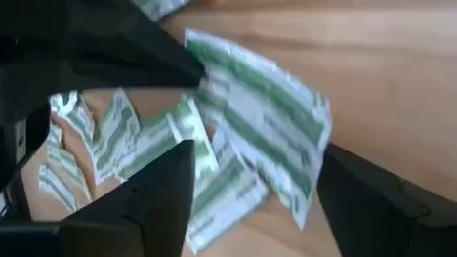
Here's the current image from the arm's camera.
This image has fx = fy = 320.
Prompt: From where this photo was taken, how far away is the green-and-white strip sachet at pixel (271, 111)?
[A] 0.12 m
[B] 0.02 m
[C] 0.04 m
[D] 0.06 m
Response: A

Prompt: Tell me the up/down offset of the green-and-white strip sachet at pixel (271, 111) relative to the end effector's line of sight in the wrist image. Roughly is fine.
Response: 0.01 m up

